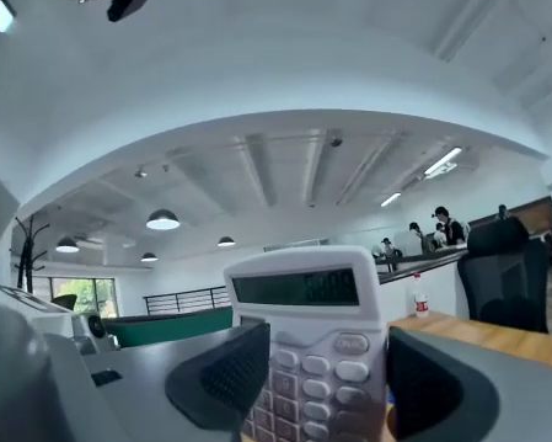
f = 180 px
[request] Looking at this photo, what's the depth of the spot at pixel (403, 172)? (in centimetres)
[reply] 423.2 cm
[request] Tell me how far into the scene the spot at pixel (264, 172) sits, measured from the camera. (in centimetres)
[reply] 447.7 cm
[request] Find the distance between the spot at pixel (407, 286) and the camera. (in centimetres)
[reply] 74.9 cm
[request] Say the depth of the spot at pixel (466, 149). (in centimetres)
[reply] 268.5 cm
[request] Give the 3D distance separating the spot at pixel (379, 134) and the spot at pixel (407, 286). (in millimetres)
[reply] 3217 mm
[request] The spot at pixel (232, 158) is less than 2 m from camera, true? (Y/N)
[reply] N
